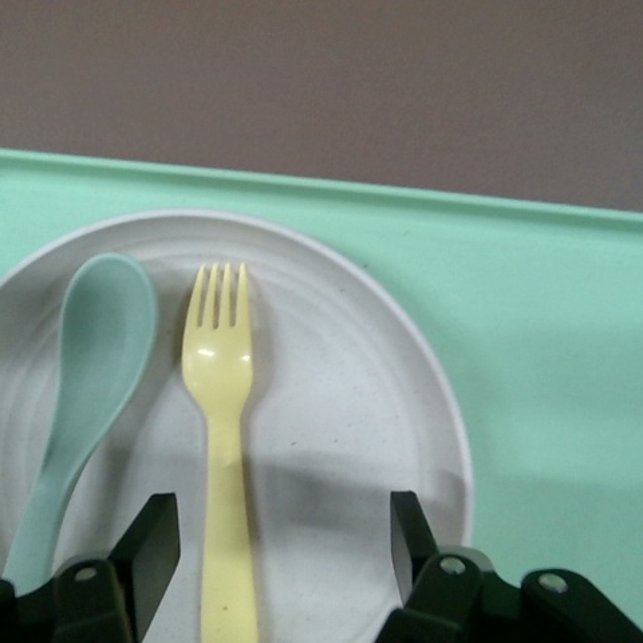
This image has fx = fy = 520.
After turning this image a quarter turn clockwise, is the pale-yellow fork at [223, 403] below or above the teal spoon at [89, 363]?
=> below
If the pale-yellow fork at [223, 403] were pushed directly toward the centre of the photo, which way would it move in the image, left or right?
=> right
